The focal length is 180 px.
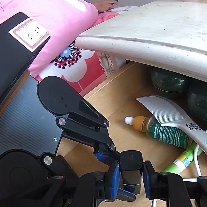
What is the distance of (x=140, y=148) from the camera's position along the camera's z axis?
23.2cm

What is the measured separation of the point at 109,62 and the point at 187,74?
0.186 meters

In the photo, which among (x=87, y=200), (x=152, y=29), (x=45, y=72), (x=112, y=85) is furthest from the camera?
(x=45, y=72)

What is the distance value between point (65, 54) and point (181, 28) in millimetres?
510

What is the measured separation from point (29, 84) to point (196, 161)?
0.190m

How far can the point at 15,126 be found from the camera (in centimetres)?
12.0

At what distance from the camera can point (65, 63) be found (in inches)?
25.50

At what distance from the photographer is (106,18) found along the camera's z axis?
0.723 m

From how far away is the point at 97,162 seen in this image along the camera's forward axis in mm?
243

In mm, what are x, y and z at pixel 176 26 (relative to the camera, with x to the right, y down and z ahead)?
(89, -102, 204)

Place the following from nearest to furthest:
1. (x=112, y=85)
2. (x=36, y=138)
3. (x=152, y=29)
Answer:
(x=36, y=138)
(x=152, y=29)
(x=112, y=85)

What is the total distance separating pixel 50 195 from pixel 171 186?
55mm

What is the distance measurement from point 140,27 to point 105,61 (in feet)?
0.359

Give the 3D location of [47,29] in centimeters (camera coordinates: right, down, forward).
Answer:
(-17.2, -22.1, 48.8)

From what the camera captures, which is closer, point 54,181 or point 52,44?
point 54,181

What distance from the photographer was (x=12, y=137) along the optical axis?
11.5 cm

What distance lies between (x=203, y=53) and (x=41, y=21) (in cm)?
47.6

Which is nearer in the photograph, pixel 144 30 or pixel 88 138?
pixel 88 138

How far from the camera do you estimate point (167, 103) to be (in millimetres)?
249

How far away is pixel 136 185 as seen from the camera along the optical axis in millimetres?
145

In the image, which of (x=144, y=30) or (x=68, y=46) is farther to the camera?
(x=68, y=46)

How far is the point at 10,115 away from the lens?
0.394ft

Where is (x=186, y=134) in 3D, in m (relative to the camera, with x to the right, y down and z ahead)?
(0.094, 0.034, 0.189)
